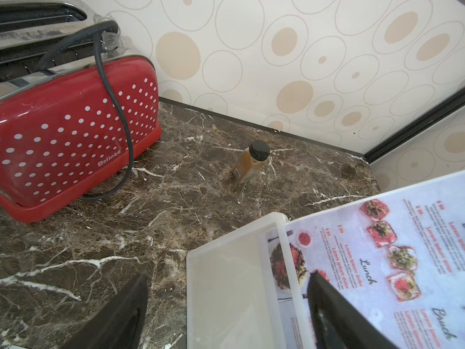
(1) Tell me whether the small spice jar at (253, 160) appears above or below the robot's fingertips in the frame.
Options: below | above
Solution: above
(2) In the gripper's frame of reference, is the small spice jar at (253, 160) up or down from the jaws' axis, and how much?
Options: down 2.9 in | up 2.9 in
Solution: down 2.9 in
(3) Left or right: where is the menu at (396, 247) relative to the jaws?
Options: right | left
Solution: right
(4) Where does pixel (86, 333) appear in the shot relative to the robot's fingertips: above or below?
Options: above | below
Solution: below
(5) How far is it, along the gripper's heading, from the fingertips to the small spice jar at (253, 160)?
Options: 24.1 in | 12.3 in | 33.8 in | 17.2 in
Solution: 12.3 in
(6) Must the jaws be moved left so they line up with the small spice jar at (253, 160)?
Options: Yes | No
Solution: No
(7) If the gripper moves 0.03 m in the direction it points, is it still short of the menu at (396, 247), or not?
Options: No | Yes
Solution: Yes
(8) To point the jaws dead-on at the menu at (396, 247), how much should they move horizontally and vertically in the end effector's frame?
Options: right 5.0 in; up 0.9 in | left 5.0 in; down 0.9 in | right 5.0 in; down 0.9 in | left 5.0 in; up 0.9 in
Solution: right 5.0 in; down 0.9 in
